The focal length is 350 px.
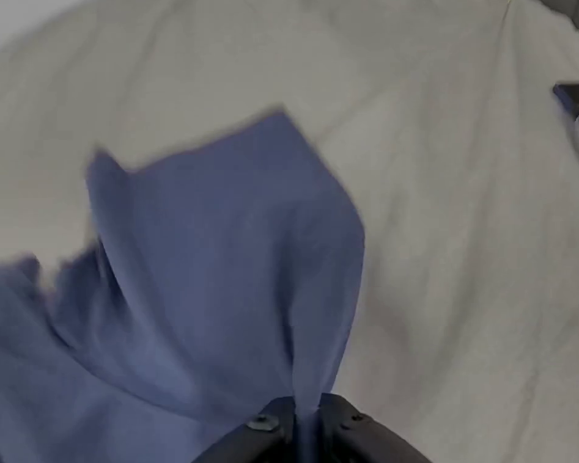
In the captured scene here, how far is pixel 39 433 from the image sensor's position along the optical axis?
0.144 meters

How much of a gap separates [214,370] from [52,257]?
6.18 inches

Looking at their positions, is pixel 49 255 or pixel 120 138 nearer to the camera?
pixel 49 255

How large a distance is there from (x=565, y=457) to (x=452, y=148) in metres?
0.208

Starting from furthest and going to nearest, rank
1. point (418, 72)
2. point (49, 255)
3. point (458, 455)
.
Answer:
point (418, 72) > point (49, 255) > point (458, 455)

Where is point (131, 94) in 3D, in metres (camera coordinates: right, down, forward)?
(-0.158, -0.136, 0.309)

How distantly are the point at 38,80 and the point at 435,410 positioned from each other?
1.933 feet

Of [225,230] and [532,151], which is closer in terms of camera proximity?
[225,230]

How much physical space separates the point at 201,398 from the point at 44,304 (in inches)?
4.88

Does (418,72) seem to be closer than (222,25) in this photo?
Yes

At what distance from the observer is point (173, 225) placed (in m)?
0.189

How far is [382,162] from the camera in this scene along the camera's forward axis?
222mm

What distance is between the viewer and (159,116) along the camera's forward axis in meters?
0.280

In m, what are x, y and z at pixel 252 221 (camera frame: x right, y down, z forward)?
(-0.020, -0.005, 0.185)

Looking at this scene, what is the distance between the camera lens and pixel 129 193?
0.670ft

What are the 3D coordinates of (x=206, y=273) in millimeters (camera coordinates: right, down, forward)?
(-42, 21, 174)

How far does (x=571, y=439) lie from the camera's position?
11.7cm

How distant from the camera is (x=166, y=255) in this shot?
18.1cm

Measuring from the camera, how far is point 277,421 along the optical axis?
0.275ft

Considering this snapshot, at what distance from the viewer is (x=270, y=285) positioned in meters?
0.167

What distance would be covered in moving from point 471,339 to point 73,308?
0.221 metres

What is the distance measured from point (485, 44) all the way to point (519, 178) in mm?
187

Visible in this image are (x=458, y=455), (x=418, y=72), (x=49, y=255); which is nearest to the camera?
(x=458, y=455)
